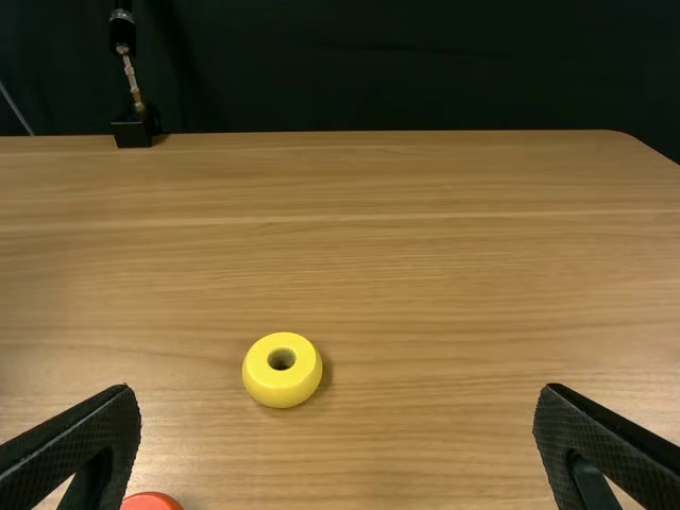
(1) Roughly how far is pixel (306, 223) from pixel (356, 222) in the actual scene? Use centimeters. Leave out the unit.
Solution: 4.9
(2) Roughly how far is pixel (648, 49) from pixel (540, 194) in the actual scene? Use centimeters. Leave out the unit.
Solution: 35.5
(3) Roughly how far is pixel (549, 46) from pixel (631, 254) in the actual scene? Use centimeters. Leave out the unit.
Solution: 38.4
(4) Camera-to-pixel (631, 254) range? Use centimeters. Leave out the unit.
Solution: 36.7
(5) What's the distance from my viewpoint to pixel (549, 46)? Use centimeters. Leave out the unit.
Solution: 59.5
